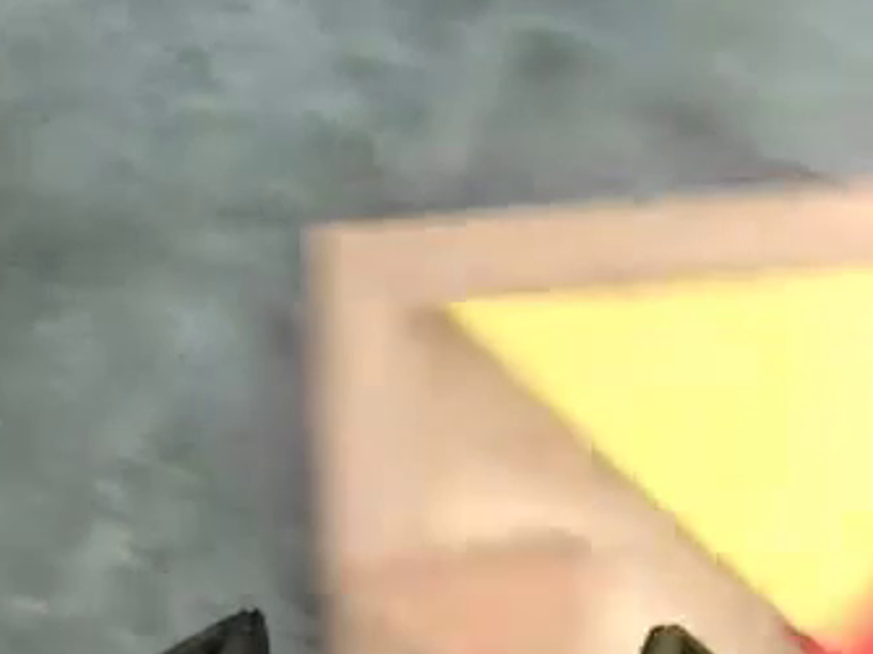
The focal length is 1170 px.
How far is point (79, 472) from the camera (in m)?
0.143
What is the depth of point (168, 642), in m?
0.151
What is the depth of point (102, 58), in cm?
13.1
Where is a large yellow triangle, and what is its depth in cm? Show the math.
Location: (819, 418)
Endpoints: (813, 271), (841, 640)
Apparent size = sqrt((841 - 813)**2 + (640 - 271)**2) = 370 px
True size ~ 4.8 cm
Distance = focal length * true size / apparent size = 1170 * 4.8 / 370 = 15.2 cm
